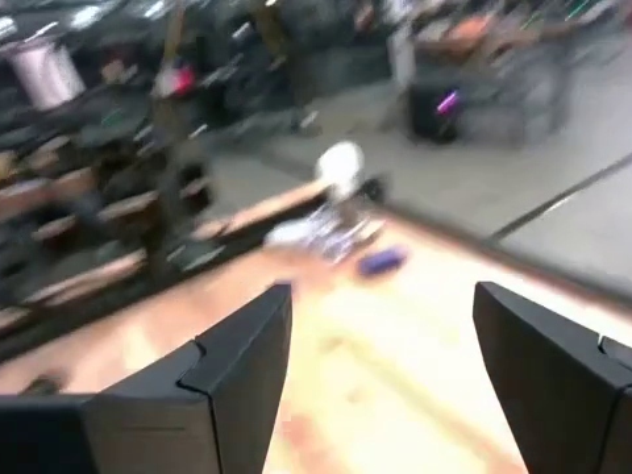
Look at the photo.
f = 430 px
**Please tell me the depth of the spot at pixel [208, 403] as seen from the camera.
A) 0.19 metres B) 0.11 metres C) 0.06 metres D) 0.04 metres**
C) 0.06 metres

**In this picture, how far from the camera is the spot at pixel [536, 215]?
A) 1.40 metres B) 0.80 metres C) 2.42 metres D) 4.21 metres**
C) 2.42 metres

**How big is the depth gap between the spot at pixel [275, 188] and the spot at pixel [547, 453]?
A) 7.44 metres B) 1.56 metres C) 3.41 metres**
C) 3.41 metres

**What distance is there between the spot at pixel [182, 87] and the spot at pixel [356, 137]?
A) 3.81 metres B) 1.78 metres C) 8.15 metres**
B) 1.78 metres

**Give me the depth of the spot at pixel [554, 74].
A) 30.34 metres B) 14.83 metres C) 3.54 metres D) 7.25 metres**
C) 3.54 metres

**Estimate depth: the spot at pixel [182, 87].
A) 2.19 metres B) 4.35 metres**
B) 4.35 metres

